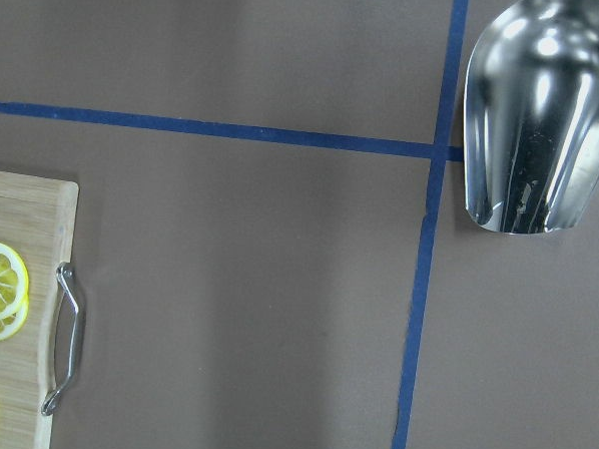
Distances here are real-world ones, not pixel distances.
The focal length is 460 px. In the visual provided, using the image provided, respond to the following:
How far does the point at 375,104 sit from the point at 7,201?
281mm

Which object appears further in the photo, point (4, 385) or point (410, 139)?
point (4, 385)

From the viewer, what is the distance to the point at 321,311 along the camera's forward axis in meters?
0.338

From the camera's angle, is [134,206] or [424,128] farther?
[134,206]

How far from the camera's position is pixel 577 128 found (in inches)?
10.99

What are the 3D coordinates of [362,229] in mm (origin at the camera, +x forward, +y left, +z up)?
(331, -45, -3)

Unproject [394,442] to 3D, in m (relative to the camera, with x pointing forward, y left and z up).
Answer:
(0.335, -0.068, -0.157)

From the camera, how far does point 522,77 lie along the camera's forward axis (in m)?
0.281

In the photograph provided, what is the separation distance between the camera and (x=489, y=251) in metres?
0.319

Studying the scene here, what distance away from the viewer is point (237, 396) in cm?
35.0

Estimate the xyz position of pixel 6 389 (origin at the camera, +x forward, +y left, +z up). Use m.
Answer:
(0.356, 0.225, -0.126)

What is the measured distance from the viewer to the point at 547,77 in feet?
0.911

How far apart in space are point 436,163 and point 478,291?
0.093 meters

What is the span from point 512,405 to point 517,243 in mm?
114

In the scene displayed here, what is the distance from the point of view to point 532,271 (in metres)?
0.316

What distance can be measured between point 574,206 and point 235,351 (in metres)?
0.252

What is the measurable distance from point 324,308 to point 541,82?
8.03 inches

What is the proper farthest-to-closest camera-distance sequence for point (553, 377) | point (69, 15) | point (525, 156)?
point (69, 15) > point (553, 377) > point (525, 156)

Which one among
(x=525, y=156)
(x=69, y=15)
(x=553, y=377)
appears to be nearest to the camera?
(x=525, y=156)

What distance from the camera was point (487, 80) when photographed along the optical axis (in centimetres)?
28.6

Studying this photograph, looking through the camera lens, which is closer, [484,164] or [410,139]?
[484,164]

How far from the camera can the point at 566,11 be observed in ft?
0.871

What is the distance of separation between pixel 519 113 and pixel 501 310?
0.435 ft
